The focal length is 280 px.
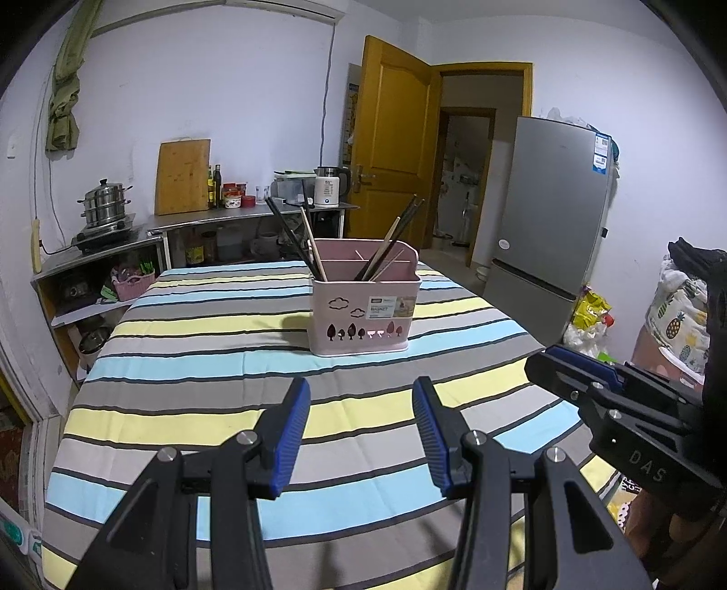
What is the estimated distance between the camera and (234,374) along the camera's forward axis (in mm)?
320

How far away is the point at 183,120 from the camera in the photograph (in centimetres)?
107.5

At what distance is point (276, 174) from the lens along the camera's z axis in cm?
149.6

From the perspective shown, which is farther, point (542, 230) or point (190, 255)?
point (190, 255)

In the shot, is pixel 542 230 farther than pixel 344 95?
No

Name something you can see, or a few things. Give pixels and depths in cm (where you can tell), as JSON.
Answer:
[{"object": "steamer pot", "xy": [106, 204]}, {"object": "pink utensil basket", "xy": [366, 313], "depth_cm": 36.6}, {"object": "orange door", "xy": [395, 136], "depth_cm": 165.6}, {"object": "steel counter", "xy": [257, 211], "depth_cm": 130.6}, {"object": "striped tablecloth", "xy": [205, 377], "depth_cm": 30.6}, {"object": "grey fridge", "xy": [552, 209], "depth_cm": 96.3}]

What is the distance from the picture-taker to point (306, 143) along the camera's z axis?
1642mm

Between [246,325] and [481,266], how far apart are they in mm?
3056

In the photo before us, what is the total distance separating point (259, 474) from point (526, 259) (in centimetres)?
137.1

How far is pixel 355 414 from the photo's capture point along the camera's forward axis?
0.960ft

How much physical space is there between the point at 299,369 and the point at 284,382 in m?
0.030

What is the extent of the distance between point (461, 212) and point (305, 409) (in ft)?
14.478

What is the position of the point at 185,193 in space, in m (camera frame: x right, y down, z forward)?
(-0.983, -0.670, 1.251)

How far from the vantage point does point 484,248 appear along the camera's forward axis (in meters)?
3.006

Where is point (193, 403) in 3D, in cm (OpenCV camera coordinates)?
(-19.0, 10.5, 26.7)

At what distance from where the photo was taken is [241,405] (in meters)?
0.281

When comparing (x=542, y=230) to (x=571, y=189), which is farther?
(x=542, y=230)

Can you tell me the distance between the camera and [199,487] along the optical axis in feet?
0.199
